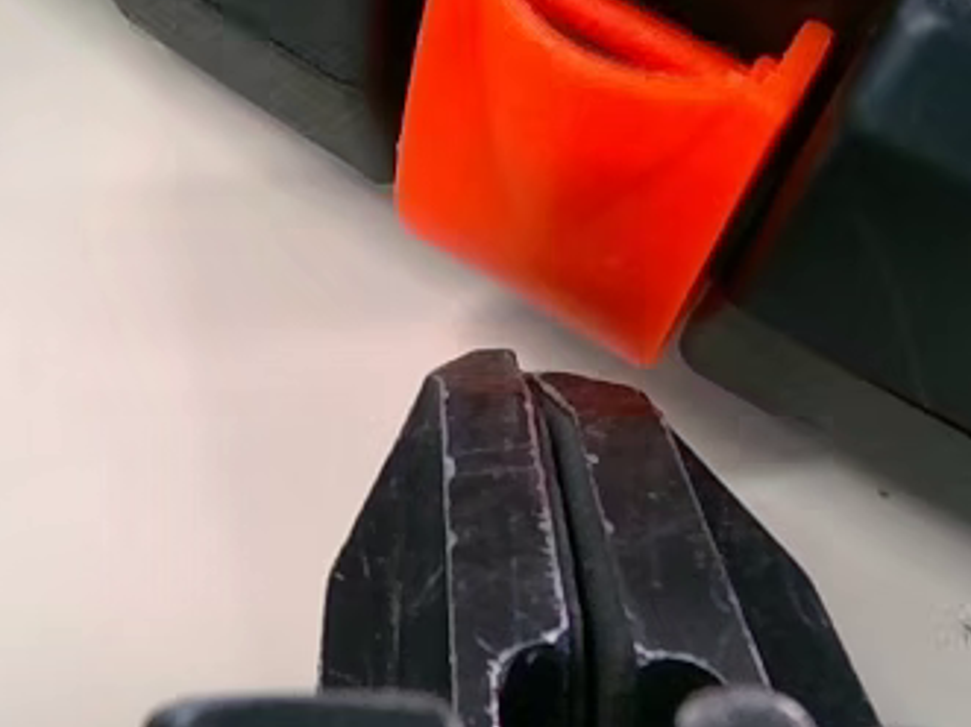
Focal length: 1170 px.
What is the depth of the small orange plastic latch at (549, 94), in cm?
8.8
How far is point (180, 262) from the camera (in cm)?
13.5
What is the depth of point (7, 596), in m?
0.124
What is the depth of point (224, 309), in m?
0.133
